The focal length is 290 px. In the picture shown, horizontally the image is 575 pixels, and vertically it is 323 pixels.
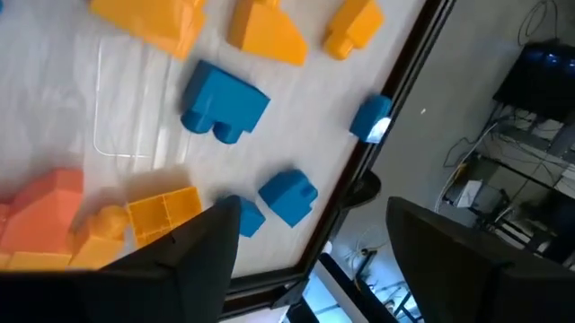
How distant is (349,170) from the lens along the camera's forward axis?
433 millimetres

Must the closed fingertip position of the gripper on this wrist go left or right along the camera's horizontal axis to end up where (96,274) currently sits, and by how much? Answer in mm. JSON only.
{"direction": "left", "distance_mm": 34}

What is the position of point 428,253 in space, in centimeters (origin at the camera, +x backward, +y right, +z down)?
(-8.0, 3.9, 2.6)

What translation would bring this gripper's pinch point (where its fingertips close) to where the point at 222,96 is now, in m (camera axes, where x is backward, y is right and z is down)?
(-0.135, -0.065, -0.072)

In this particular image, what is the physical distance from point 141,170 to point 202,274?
0.782 feet

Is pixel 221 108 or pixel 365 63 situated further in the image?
pixel 365 63

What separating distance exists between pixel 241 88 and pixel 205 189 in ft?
0.428

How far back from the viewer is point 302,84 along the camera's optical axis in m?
0.318

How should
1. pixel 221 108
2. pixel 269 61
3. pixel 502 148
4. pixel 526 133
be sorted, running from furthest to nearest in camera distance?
pixel 502 148, pixel 526 133, pixel 269 61, pixel 221 108

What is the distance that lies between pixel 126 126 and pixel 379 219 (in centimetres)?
252.0

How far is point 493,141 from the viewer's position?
2.782 meters

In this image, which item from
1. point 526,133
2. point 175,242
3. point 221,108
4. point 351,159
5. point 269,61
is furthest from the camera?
point 526,133

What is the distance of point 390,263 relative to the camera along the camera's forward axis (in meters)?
3.176

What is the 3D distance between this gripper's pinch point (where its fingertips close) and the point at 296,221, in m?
0.281

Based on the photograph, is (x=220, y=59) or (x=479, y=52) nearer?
(x=220, y=59)

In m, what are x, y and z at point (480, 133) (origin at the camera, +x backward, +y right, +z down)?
(-2.587, 1.721, -0.246)

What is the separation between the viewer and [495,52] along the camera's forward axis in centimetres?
205.8

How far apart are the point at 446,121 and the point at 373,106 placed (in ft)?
7.016

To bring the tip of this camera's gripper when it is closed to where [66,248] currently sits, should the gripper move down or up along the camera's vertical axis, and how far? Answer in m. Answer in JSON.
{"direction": "down", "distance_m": 0.056}

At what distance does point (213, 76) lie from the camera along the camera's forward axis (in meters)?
0.232

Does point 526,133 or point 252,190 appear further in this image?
point 526,133

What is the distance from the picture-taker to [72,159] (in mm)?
240

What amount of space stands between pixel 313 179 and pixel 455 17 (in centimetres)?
177.1

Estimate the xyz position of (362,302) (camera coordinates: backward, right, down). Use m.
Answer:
(-1.888, 0.487, 0.924)

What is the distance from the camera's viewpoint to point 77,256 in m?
0.255

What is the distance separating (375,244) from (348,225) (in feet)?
2.019

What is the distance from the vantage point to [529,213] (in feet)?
10.708
